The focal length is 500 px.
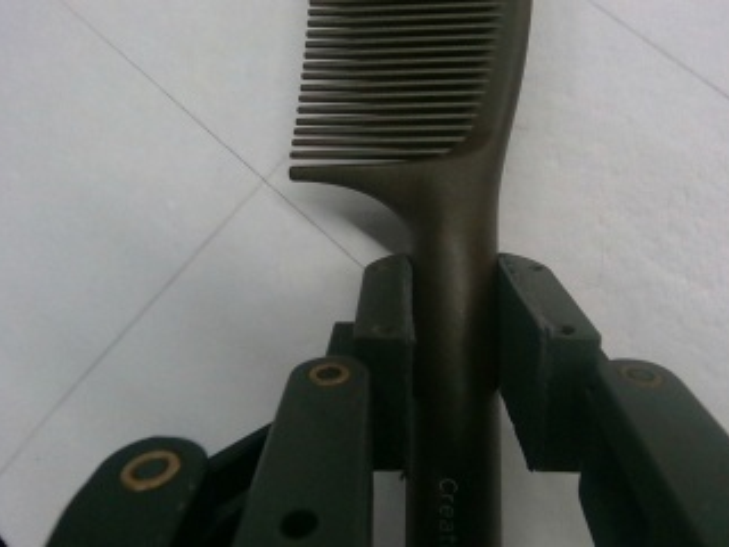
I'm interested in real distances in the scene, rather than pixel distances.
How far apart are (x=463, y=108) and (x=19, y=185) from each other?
12.6 centimetres

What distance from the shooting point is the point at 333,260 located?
128 millimetres

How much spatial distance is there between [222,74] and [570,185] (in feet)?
0.325

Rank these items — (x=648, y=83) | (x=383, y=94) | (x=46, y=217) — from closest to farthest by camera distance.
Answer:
1. (x=383, y=94)
2. (x=648, y=83)
3. (x=46, y=217)

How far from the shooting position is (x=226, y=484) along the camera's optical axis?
0.216 feet

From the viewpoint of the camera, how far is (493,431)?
0.085 meters

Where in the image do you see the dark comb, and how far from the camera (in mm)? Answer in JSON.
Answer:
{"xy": [461, 172], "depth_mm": 88}

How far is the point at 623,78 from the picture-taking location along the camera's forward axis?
0.403 feet

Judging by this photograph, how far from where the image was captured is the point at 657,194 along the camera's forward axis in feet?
0.386

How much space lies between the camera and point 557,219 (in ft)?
0.396

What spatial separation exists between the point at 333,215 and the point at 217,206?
0.032 meters

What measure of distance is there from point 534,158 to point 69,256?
0.413ft

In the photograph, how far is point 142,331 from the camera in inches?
5.24

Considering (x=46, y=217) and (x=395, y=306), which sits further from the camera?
(x=46, y=217)

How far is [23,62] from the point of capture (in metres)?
0.150

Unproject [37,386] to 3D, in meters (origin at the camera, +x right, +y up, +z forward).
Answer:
(-0.085, -0.029, 0.135)

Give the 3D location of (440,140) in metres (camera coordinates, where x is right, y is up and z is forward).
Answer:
(0.014, 0.024, 0.089)

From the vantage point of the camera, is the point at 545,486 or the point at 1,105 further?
the point at 1,105
